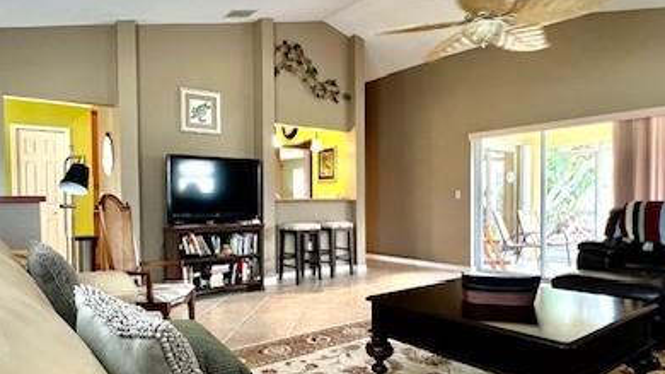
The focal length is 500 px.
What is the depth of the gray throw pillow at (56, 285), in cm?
159.7
